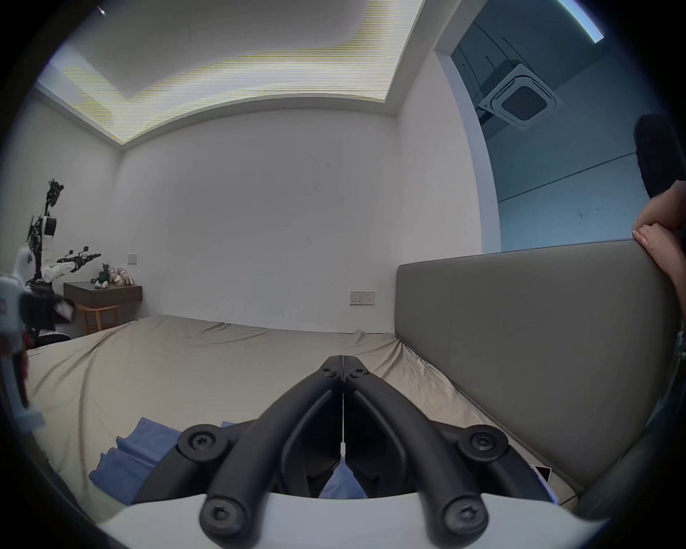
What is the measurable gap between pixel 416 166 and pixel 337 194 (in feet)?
1.94

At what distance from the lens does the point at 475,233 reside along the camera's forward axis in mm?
657

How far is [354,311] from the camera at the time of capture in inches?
55.83

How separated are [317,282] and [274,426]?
1354 millimetres

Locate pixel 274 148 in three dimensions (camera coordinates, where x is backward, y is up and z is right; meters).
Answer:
(-1.365, 1.012, -0.544)

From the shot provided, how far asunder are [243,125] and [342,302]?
1762 millimetres

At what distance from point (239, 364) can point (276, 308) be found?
2.044ft

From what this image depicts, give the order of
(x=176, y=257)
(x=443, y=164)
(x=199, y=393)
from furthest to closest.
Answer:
(x=176, y=257) → (x=443, y=164) → (x=199, y=393)

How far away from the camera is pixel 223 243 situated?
1.35 meters

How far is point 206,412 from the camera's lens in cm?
42.2

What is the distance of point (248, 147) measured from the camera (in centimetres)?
135.1

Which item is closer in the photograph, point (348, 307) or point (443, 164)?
point (443, 164)

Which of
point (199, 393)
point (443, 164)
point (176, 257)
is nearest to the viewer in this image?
point (199, 393)

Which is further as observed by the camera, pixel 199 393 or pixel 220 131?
pixel 220 131

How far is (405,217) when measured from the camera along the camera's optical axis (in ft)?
4.54

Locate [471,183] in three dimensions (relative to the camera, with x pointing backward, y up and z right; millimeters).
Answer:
(-651, 363, 509)

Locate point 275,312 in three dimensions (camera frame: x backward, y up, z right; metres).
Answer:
(-1.381, -0.267, -0.482)

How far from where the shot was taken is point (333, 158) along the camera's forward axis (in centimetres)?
139.4

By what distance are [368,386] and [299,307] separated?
1.36 meters

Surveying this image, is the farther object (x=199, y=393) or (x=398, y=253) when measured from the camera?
(x=398, y=253)

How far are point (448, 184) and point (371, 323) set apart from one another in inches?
40.47

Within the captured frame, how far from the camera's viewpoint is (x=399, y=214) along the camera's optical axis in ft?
4.68

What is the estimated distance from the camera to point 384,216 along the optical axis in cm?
142.1
